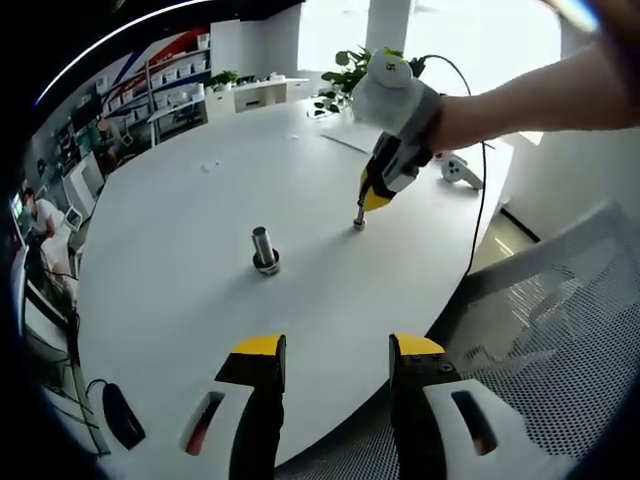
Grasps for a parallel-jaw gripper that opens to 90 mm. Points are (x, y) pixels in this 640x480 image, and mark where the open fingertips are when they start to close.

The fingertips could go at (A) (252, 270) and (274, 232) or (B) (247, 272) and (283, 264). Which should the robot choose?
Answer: A

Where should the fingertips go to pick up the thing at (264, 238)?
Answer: [[249, 254], [279, 245]]

